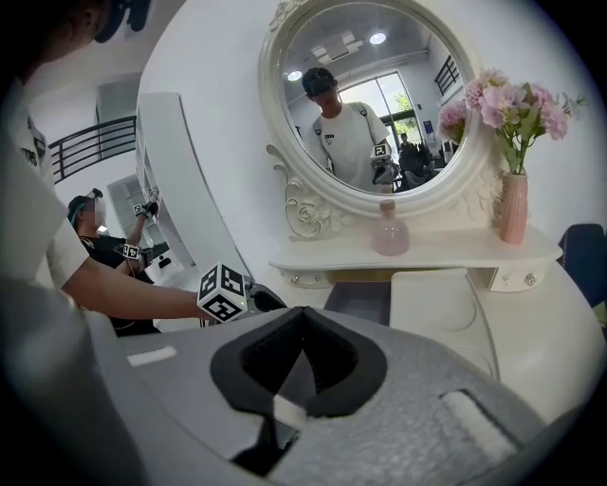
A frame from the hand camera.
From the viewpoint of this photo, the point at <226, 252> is 812 mm away.
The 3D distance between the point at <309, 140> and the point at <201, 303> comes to 441 mm.
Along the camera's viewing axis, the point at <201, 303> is 200 mm out.
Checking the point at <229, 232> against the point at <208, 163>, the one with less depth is the point at <208, 163>.
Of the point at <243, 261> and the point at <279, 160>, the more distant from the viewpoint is the point at <243, 261>.
